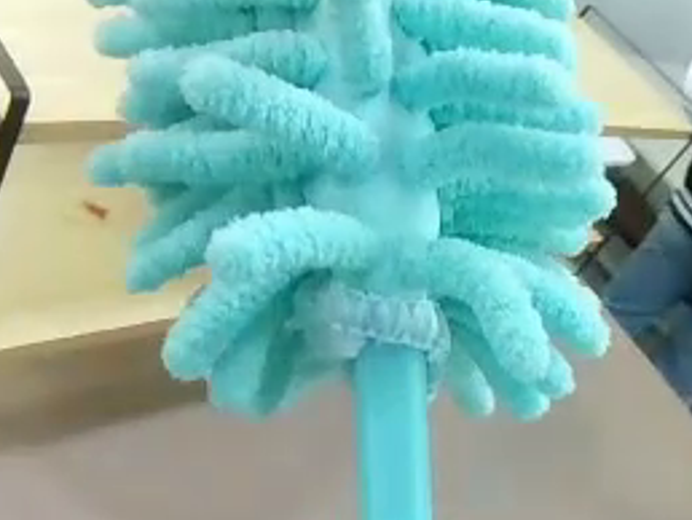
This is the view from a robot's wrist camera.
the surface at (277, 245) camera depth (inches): 5
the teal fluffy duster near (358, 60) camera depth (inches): 5
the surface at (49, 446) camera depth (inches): 29
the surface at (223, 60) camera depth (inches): 5
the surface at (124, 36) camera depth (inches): 5
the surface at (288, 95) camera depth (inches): 5
